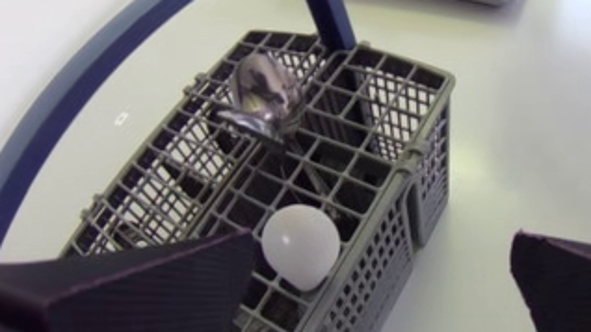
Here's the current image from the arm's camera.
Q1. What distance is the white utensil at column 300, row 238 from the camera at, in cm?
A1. 14.2 centimetres

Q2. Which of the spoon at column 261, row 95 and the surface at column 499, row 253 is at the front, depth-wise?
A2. the spoon at column 261, row 95

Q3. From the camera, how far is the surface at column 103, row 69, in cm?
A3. 12.3 centimetres

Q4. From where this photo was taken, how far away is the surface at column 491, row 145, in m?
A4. 0.308 metres

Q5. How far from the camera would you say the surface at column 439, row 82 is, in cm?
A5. 20.8 centimetres

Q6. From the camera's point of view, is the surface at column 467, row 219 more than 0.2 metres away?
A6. yes

